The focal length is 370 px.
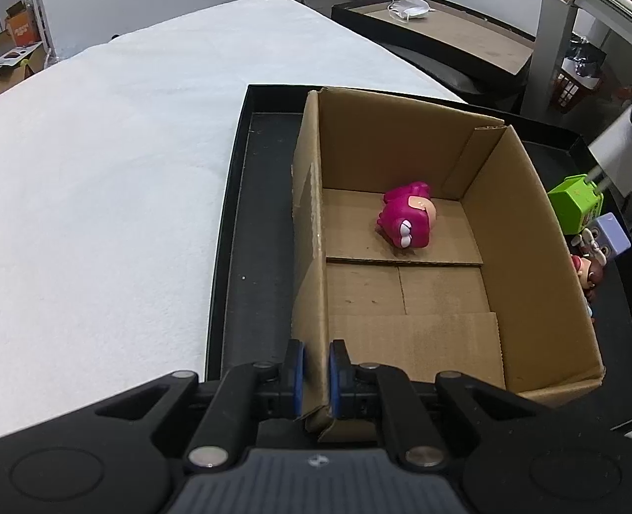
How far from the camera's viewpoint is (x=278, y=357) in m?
0.230

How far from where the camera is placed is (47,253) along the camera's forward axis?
0.824ft

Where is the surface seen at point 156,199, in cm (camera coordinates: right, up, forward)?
(-13.5, 4.9, 29.1)

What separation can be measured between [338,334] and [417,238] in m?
0.087

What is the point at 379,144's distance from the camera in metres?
0.253

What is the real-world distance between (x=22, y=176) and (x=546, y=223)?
47.0 centimetres

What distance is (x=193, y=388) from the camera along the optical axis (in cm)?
8.8

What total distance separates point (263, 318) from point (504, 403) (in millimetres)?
186

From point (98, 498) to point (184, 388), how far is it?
0.043 meters

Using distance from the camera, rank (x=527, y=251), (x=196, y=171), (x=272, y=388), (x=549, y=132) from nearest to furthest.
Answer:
(x=272, y=388) < (x=527, y=251) < (x=196, y=171) < (x=549, y=132)

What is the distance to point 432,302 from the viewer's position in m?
0.254

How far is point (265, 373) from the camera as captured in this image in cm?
10.2

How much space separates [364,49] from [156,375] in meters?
0.483

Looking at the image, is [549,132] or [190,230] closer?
[190,230]

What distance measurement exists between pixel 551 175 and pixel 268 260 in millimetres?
336

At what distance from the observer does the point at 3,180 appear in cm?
28.9

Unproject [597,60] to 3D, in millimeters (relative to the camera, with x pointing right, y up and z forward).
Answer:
(569, 398, 503)

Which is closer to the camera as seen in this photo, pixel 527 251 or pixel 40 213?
pixel 527 251

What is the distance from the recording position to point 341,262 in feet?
0.866

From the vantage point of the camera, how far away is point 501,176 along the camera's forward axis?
9.56 inches

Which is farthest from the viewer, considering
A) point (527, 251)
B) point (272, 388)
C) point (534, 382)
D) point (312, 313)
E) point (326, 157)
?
point (326, 157)

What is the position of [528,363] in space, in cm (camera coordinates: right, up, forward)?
(13.6, -6.8, 20.1)

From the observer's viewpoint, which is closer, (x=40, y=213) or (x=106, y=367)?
(x=106, y=367)
